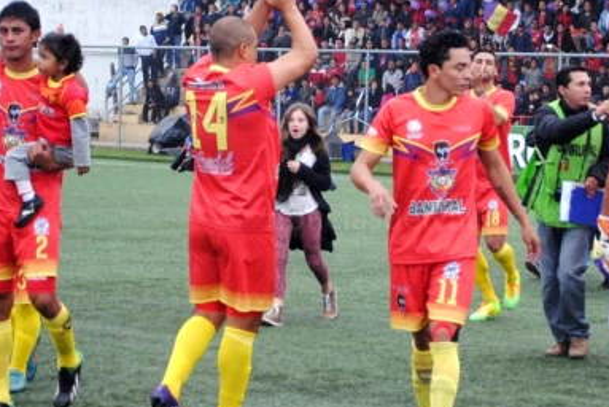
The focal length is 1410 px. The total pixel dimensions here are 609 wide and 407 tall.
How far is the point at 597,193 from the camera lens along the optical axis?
919cm

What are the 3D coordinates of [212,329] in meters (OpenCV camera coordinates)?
(-0.45, 0.62, 6.99)

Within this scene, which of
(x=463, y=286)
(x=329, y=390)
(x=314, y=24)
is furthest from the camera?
(x=314, y=24)

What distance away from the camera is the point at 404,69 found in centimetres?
2715

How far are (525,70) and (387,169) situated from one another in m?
3.11

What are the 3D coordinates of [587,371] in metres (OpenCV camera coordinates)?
(1.79, 1.06, 8.82)

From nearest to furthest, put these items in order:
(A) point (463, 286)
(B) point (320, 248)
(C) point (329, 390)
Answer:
(A) point (463, 286), (C) point (329, 390), (B) point (320, 248)

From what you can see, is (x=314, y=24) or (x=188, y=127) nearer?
(x=188, y=127)

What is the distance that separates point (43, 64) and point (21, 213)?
2.65 feet

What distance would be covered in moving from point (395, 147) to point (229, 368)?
133 cm

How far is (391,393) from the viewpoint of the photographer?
809 cm

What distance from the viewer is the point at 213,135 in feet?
22.3

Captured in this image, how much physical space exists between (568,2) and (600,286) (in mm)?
18899

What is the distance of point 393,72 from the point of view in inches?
1057

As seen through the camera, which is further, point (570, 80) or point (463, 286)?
point (570, 80)

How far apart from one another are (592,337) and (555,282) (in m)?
0.92

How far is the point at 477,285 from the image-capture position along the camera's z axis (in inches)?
452

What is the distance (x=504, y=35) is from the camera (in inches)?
1173

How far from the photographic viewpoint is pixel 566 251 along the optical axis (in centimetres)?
911

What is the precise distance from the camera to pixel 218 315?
23.0ft

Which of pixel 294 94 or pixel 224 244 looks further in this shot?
pixel 294 94

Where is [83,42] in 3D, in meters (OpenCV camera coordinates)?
(-6.72, -4.93, 43.50)

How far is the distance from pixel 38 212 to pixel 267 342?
9.01 ft
